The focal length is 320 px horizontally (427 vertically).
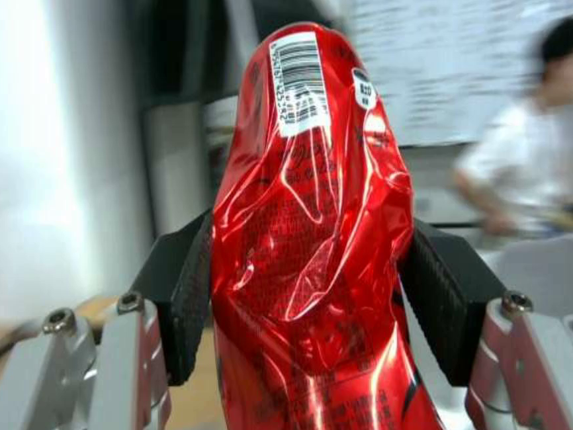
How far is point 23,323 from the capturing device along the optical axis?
0.784 m

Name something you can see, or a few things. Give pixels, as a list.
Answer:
- crushed red soda can [311,243]

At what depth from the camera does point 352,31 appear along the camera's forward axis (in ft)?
7.632

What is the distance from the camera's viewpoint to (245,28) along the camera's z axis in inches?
41.62

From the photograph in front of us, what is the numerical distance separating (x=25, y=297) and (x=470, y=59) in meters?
2.626

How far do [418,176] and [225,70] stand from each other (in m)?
2.005

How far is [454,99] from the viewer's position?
2336mm

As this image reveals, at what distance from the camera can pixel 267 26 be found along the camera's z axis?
109.8 cm

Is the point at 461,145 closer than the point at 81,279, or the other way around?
the point at 81,279

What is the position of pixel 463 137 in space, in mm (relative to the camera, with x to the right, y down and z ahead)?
(1306, -430, 2394)

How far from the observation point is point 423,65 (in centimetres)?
230.6

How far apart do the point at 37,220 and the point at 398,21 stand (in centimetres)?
229.8

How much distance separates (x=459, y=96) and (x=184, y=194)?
2065 millimetres

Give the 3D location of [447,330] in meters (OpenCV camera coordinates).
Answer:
(0.047, 0.025, 0.094)

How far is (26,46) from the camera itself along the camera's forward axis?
0.637 meters

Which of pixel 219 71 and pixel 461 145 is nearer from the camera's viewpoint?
pixel 219 71

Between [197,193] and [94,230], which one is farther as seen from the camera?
[197,193]

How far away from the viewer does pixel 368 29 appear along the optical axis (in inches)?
90.22
